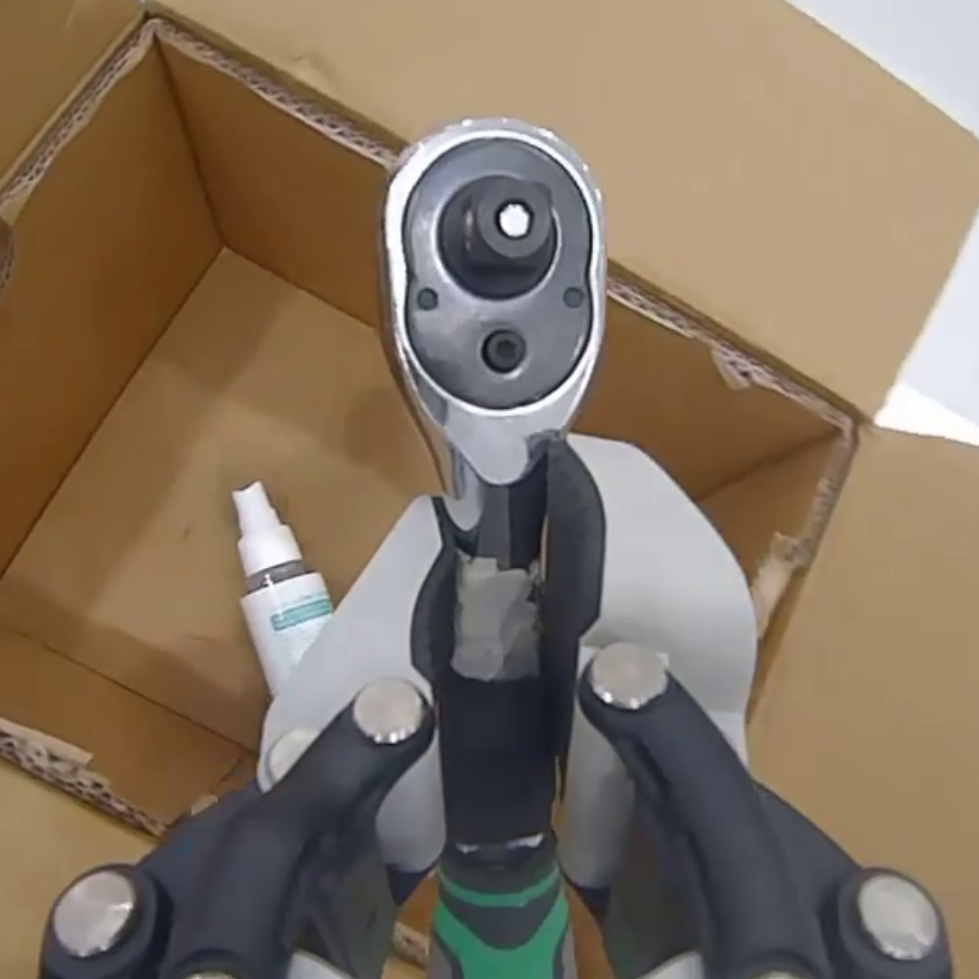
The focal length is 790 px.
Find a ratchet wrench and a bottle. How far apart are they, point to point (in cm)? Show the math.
Ratchet wrench: at (497, 293), depth ≈ 10.4 cm
Bottle: at (278, 583), depth ≈ 35.3 cm
Offset in the image plane ≈ 13.3 cm
Depth offset = 35.3 - 10.4 = 24.9 cm
Distance = √(offset in the image plane² + depth offset²) = √(13.3² + 24.9²) = 28.2 cm
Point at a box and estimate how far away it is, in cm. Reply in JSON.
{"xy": [556, 15], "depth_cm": 28.7}
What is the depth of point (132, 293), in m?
0.36
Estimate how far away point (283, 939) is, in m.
0.07
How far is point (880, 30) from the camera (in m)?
1.44
